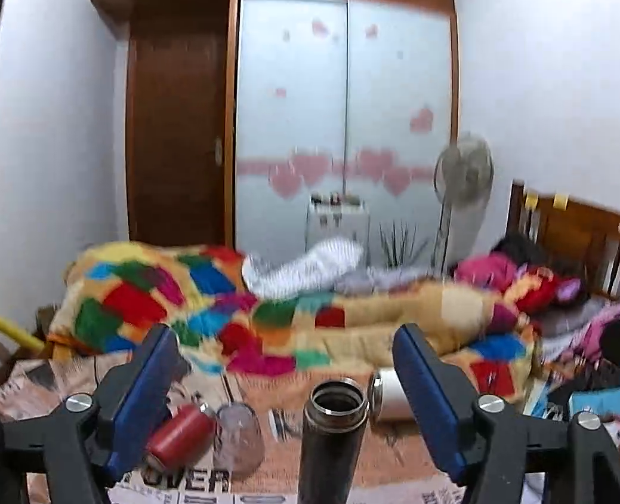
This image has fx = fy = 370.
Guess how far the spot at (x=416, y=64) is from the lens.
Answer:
The spot at (x=416, y=64) has a depth from the camera of 220.3 centimeters.
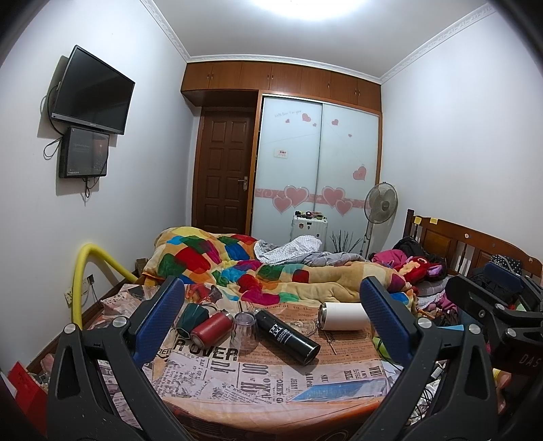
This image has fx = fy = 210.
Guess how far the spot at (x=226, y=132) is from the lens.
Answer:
The spot at (x=226, y=132) has a depth from the camera of 283.8 centimeters.
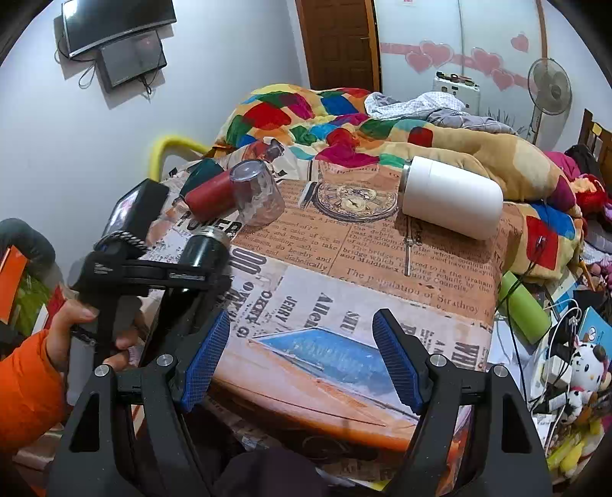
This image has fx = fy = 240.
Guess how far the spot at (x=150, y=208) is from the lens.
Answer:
The spot at (x=150, y=208) has a depth from the camera of 16.6 centimeters.
